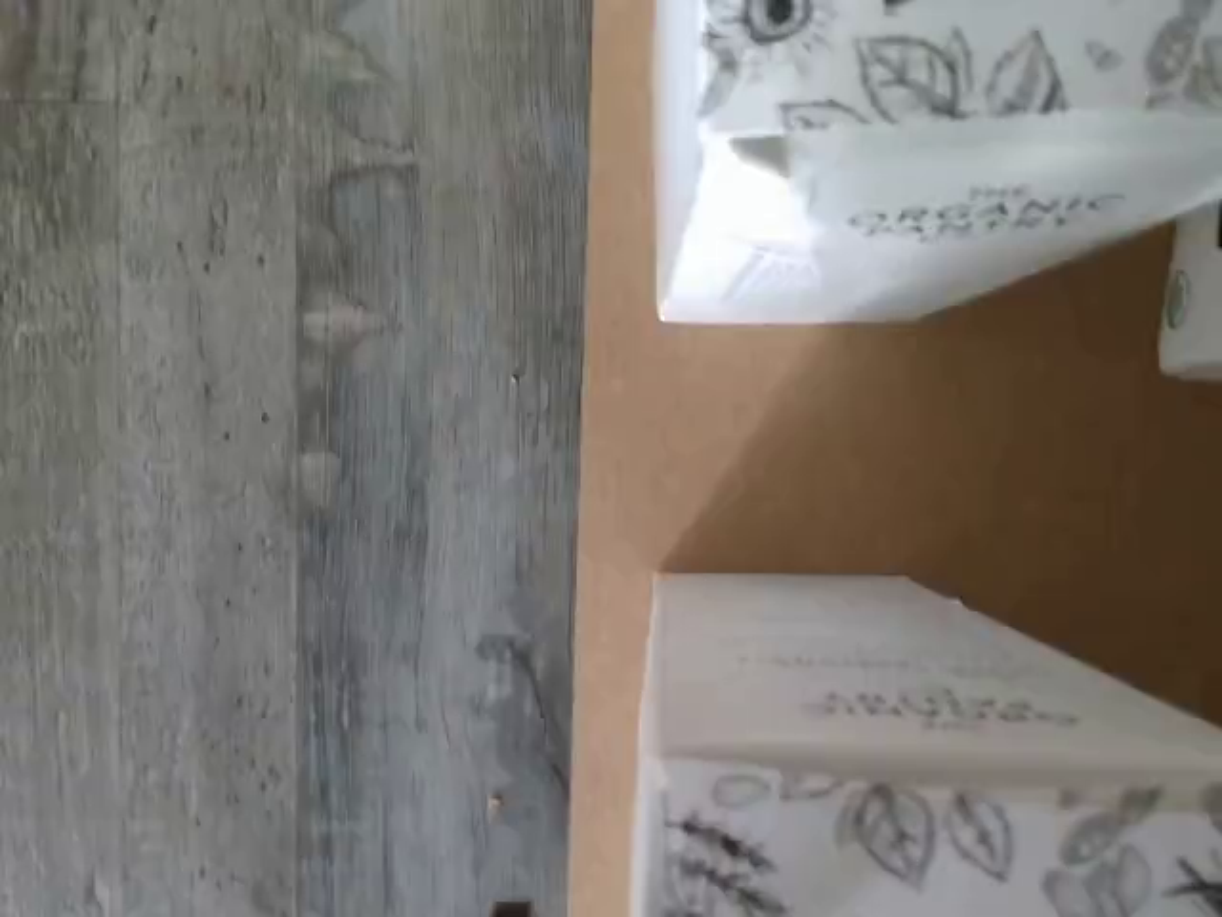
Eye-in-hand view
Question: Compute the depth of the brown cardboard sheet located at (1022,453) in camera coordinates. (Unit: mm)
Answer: 293

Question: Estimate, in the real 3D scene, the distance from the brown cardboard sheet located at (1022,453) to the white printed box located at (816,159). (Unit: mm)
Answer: 199

